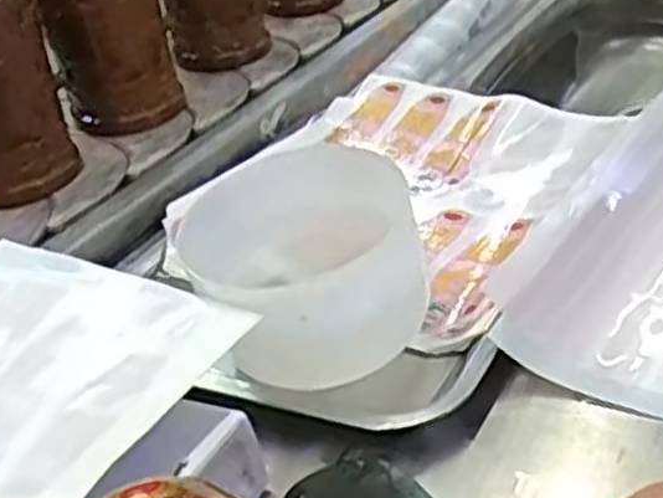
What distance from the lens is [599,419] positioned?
43.1 centimetres

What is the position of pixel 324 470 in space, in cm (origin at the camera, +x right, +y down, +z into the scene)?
(-0.3, 10.3, 42.5)

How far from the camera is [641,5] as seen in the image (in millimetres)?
1064

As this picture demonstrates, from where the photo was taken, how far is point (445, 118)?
718mm

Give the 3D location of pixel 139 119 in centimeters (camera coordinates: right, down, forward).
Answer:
(-15.6, -10.7, 77.9)

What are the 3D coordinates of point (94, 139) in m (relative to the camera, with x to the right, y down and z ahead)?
(-0.187, -0.087, 0.760)

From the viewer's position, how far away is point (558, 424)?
43.5cm

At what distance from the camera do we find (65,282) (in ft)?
1.608

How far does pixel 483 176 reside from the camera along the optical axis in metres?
0.653

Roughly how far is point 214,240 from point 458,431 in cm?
19.7

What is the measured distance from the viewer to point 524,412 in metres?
0.446

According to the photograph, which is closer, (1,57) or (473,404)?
(473,404)

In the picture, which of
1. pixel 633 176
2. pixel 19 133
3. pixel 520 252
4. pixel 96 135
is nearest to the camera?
pixel 520 252

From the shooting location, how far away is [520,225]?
0.567 m

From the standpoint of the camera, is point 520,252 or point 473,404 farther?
point 520,252

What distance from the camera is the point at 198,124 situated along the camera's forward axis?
0.755 m

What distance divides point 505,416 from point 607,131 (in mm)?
287

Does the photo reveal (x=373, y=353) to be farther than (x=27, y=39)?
No

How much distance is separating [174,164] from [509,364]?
0.339m

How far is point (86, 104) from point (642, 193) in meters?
0.445

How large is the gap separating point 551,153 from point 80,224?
0.330 m

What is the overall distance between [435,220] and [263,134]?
0.639 feet

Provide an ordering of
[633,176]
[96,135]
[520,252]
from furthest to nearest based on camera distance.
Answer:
1. [96,135]
2. [633,176]
3. [520,252]
